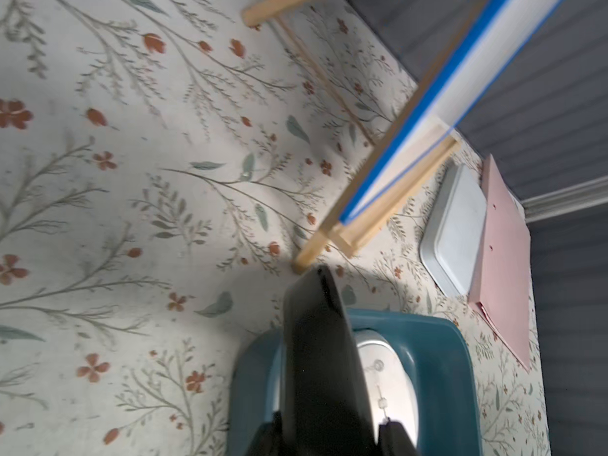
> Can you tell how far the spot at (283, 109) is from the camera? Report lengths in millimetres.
roughly 326 mm
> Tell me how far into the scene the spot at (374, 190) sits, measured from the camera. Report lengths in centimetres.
roughly 20.0 cm
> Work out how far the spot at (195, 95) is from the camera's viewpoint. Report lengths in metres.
roughly 0.269 m
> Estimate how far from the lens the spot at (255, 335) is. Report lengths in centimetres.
roughly 25.0 cm
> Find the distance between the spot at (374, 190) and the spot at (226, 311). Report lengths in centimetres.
roughly 13.2 cm
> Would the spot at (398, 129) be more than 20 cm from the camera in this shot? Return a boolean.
false
